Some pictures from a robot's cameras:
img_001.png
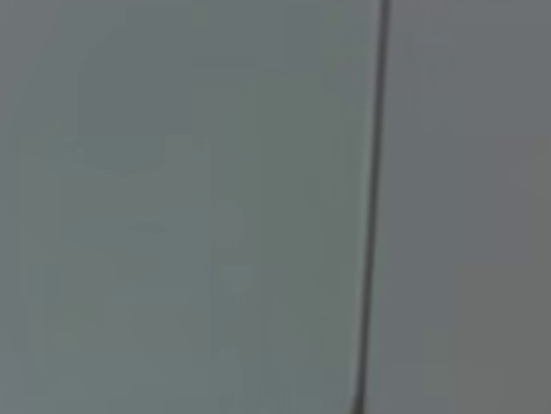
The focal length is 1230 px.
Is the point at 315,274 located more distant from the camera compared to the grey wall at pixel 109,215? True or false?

False

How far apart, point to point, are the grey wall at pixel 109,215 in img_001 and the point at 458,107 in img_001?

0.176 metres or so.

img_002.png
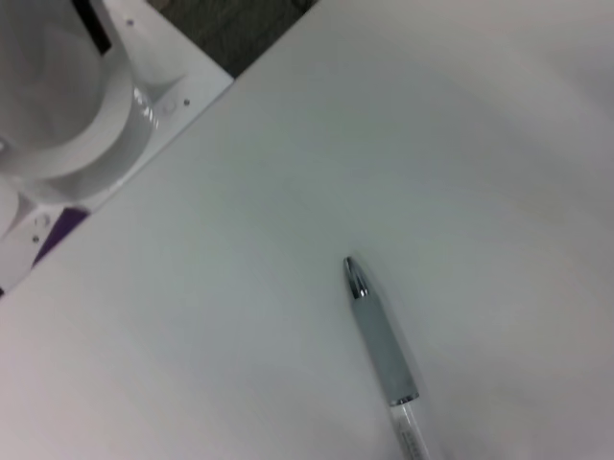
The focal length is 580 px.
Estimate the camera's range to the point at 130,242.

Depth: 0.218 metres.

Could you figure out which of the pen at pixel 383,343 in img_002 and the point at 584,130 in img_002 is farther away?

the point at 584,130 in img_002

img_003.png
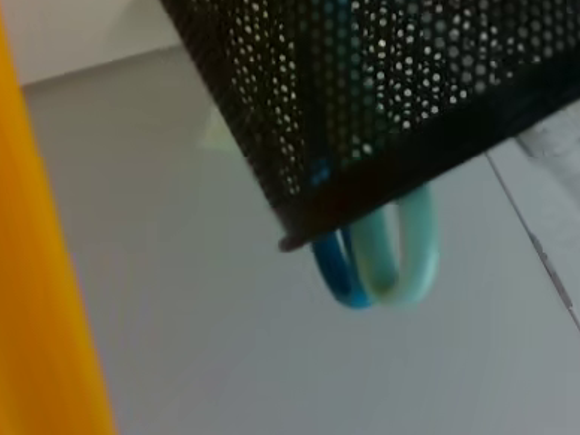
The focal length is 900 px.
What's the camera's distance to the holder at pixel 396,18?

Around 0.144 metres.

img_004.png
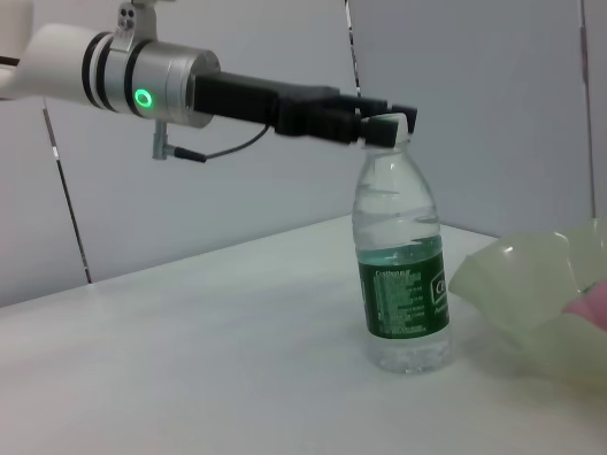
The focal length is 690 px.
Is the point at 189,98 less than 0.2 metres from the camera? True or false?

False

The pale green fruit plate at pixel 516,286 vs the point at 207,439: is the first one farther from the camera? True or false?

True

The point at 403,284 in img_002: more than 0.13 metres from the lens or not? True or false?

True

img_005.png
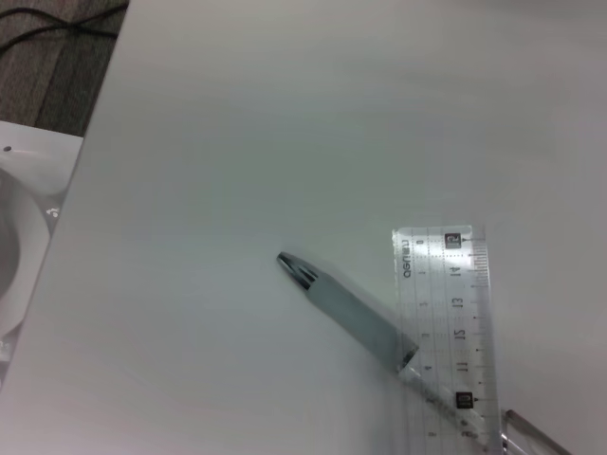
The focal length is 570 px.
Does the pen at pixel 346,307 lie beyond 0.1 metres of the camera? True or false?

True

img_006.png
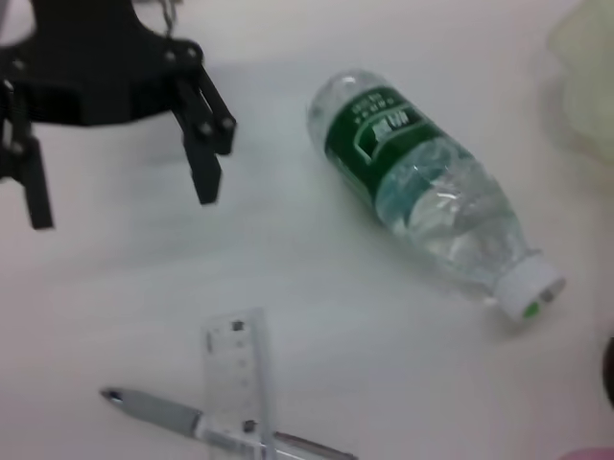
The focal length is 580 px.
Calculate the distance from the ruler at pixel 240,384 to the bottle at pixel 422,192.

0.133 metres or so.

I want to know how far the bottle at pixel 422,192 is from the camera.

It's 0.300 metres away.

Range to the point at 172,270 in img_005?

I'd say 0.203 metres.

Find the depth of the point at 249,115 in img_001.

That's 0.417 metres.

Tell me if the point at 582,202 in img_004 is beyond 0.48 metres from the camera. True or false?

True

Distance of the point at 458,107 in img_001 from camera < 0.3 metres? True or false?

False

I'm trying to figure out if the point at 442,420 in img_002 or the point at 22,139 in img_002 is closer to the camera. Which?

The point at 442,420 in img_002 is closer to the camera.

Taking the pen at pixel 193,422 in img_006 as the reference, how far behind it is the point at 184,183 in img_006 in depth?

The gap is 0.107 metres.

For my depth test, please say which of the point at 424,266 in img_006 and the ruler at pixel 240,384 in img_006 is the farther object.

The point at 424,266 in img_006 is deeper.

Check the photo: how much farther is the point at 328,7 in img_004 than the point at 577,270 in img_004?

Roughly 0.357 metres.

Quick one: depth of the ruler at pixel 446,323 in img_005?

Roughly 0.193 metres from the viewpoint.

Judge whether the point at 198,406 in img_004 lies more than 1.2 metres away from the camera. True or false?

False

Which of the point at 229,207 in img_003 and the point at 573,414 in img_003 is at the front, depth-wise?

It's the point at 229,207 in img_003.

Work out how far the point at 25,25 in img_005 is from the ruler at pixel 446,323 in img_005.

About 1.141 metres apart.

